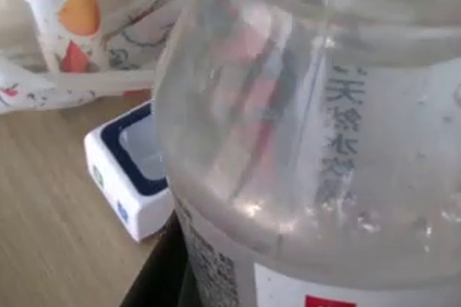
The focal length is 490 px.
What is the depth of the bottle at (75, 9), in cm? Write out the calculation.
Actual size ≈ 5.7 cm
Edges: (35, 19), (98, 5)
Size in pixels = √((98 − 35)² + (19 − 5)²) = 65 px
Depth = focal length × actual size ÷ size in pixels = 490 × 5.7 ÷ 65 = 43.0 cm
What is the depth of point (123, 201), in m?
0.428
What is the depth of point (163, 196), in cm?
42.5
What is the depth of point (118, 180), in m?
0.418
